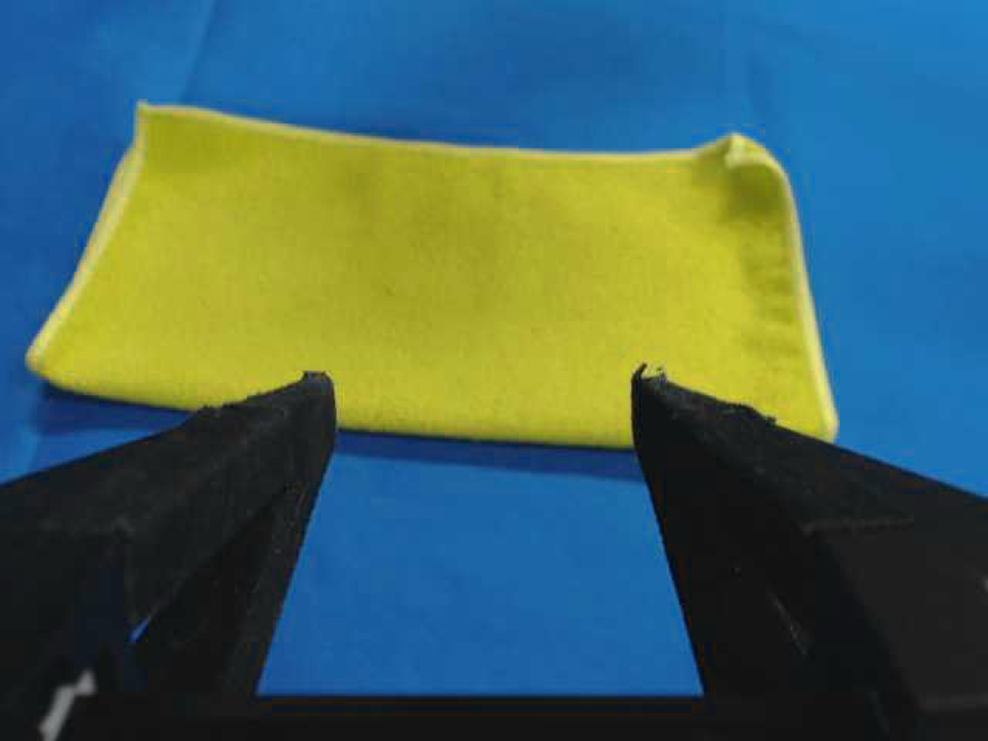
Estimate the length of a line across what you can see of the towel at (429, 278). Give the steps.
True size ~ 28.3 cm
Edge pixels: (81, 260), (810, 298)
Size in pixels = sqrt((810 - 81)**2 + (298 - 260)**2) = 730 px
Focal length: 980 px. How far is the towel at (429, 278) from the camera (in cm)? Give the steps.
Depth = focal length * true size / size in pixels = 980 * 28.3 / 730 = 38.0 cm
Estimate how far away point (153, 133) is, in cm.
42.4
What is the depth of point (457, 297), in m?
0.371
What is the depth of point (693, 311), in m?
0.369
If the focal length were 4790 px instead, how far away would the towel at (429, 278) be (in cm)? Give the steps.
Depth = focal length * true size / size in pixels = 4790 * 28.3 / 730 = 185.7 cm
